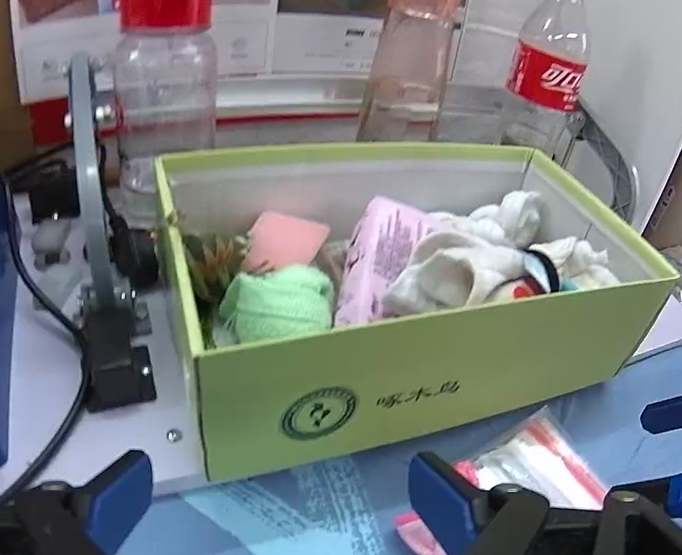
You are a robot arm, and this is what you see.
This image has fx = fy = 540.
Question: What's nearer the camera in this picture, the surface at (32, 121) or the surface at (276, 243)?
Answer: The surface at (276, 243)

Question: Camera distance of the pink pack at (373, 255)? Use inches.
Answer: ~11.5 inches

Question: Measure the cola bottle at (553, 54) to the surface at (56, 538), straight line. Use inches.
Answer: ~17.4 inches

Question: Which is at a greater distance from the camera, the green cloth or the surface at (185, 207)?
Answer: The surface at (185, 207)

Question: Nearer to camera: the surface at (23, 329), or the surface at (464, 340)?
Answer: The surface at (464, 340)

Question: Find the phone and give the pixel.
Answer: Phone not found

